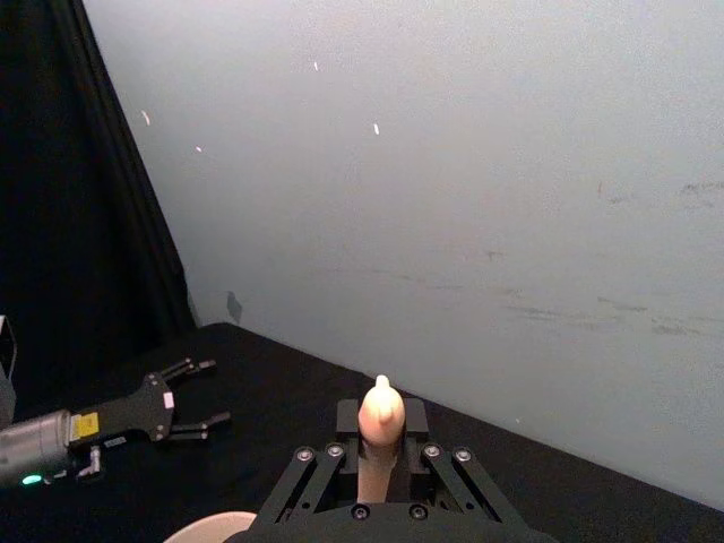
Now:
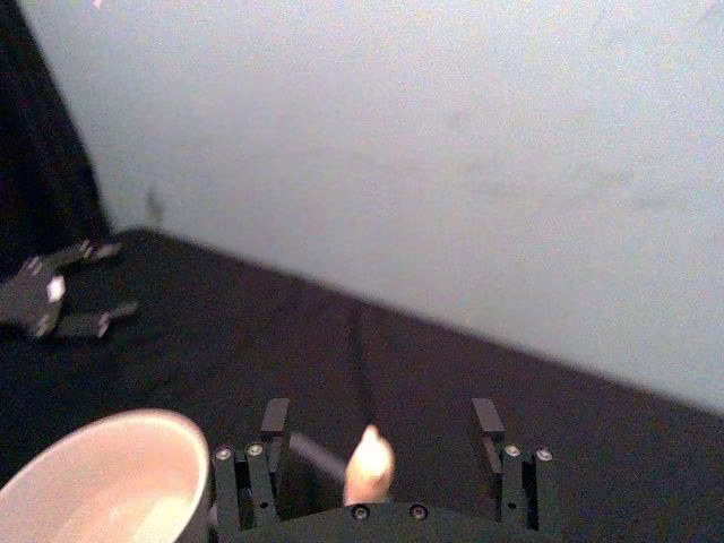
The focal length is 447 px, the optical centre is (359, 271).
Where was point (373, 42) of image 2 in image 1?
[417, 193]
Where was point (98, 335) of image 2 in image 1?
[201, 439]
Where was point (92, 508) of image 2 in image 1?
out of view
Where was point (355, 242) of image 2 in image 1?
[408, 347]
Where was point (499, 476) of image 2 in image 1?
on the gripper
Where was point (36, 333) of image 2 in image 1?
[156, 438]
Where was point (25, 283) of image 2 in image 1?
[146, 393]
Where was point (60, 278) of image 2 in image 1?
[171, 389]
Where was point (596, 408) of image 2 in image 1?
[635, 516]
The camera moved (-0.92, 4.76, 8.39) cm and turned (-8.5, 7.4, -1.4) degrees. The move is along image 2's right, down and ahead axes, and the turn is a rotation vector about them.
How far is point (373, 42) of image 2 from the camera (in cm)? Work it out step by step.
Same point in image 1: (417, 193)
Lens distortion: small
With the camera's turn undone = (417, 193) rotated by (8.5, -7.4, 1.4) degrees = (363, 124)
Shift in y = 124 − 42 = 82 px
Pixels from centre = 124 − 271 = -147 px
Depth = (focal length × move down − pixels from centre × move ahead) / shift = (447 × 4.76 − (-147) × 8.39) / 82 = (2127.72 − (-1233.33)) / 82 = 3361.05 / 82 = 41.0 cm
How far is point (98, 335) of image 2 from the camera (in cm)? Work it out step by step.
Same point in image 1: (201, 439)
Lens distortion: small
With the camera's turn undone = (201, 439) rotated by (8.5, -7.4, 1.4) degrees = (138, 369)
Shift in x = 138 − 98 = 40 px
Pixels from centre = 138 − 359 = -221 px
Depth = (focal length × move right − pixels from centre × move ahead) / shift = (447 × (-0.92) − (-221) × 8.39) / 40 = (-411.24 − (-1854.19)) / 40 = 1442.95 / 40 = 36.1 cm
